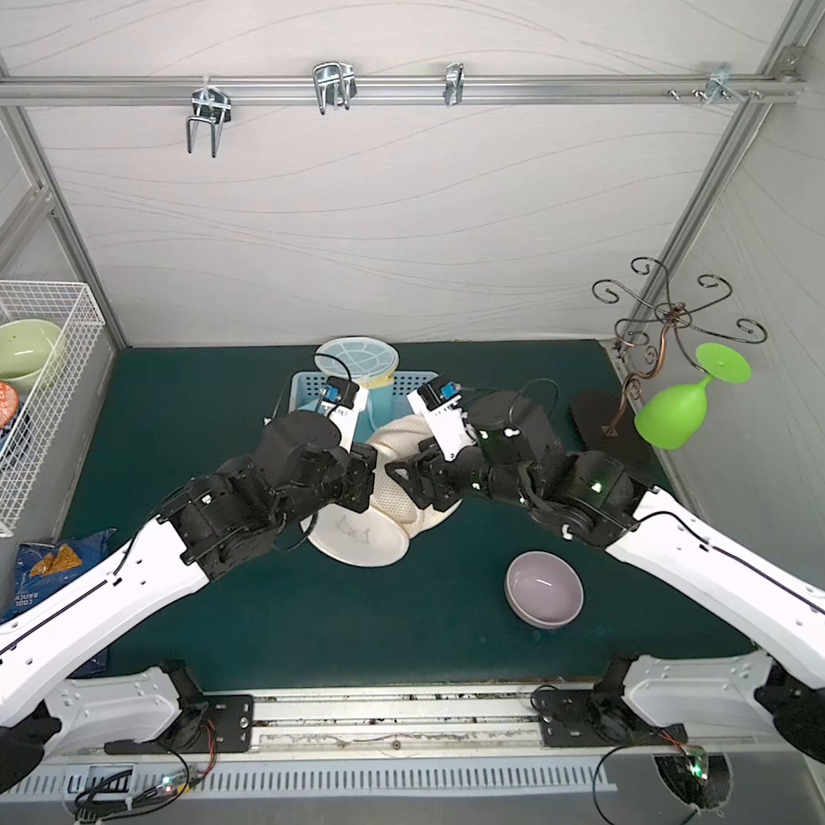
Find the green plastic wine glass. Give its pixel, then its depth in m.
(673, 415), 0.815 m
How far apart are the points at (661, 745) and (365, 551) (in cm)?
48.7
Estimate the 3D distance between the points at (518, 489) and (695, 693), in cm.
28.6
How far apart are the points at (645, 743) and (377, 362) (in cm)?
74.6
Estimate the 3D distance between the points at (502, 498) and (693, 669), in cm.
28.8
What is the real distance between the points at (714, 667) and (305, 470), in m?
0.474
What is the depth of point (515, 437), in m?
0.495
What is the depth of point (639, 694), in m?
0.626
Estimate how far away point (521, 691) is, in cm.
79.5
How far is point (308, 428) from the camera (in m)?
0.501
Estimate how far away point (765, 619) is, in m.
0.421
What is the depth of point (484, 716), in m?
0.769
